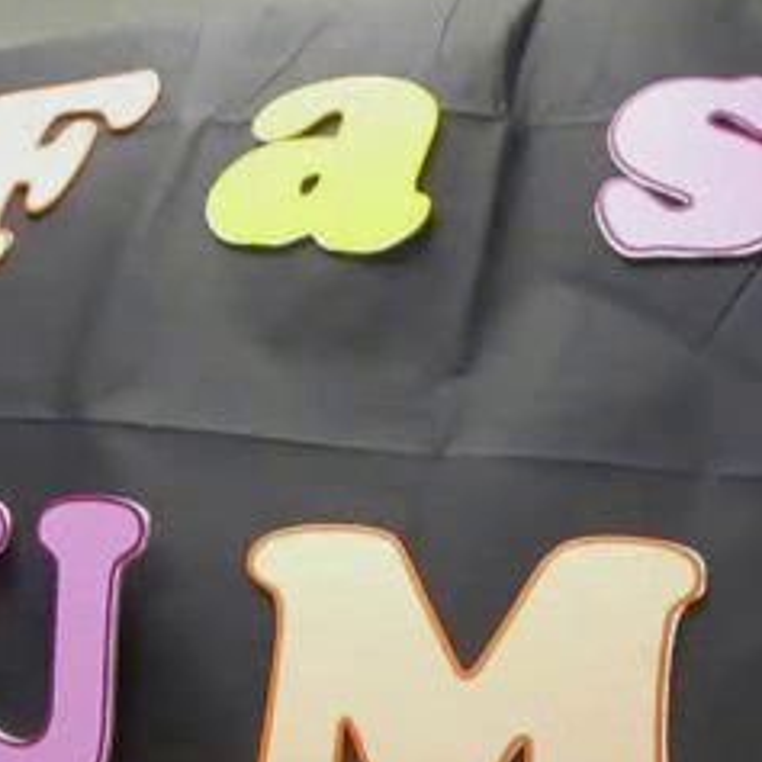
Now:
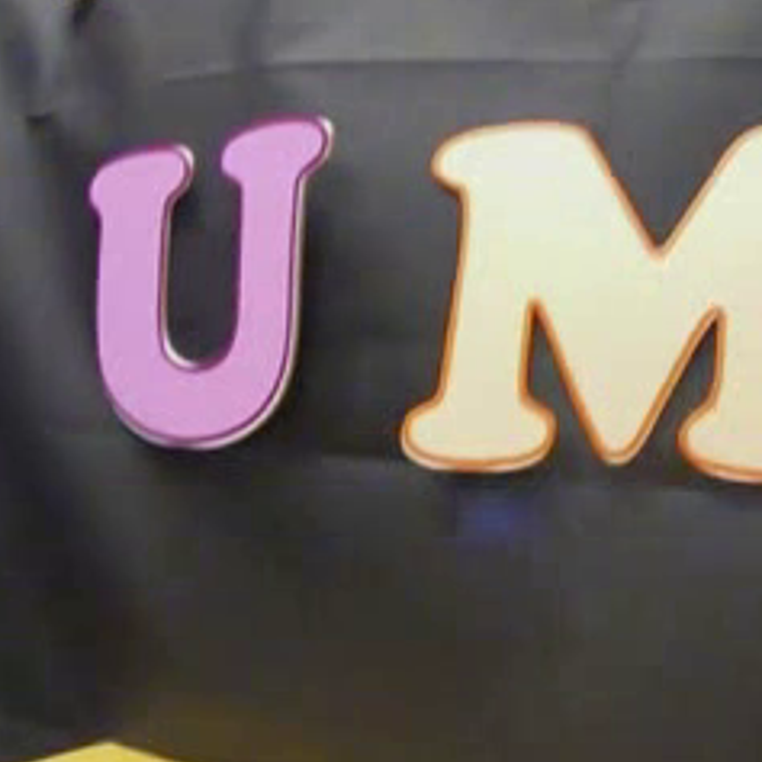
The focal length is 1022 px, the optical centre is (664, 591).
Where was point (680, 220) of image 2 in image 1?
[488, 641]
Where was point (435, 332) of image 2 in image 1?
[249, 742]
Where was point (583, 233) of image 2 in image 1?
[394, 650]
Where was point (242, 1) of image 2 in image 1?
[68, 330]
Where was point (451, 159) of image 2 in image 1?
[266, 557]
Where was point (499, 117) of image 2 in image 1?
[314, 513]
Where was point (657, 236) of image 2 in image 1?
[465, 657]
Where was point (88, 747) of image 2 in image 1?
out of view
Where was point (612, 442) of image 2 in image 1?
out of view
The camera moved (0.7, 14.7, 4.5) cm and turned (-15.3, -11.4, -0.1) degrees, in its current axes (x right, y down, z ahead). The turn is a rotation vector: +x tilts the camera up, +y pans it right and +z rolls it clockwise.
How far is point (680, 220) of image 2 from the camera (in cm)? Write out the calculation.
Same point in image 1: (488, 641)
Lens distortion: too large to triangulate
Estimated depth ≈ 72.4 cm
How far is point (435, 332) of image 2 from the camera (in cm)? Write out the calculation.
Same point in image 1: (249, 742)
Lens distortion: too large to triangulate
Estimated depth ≈ 76.7 cm
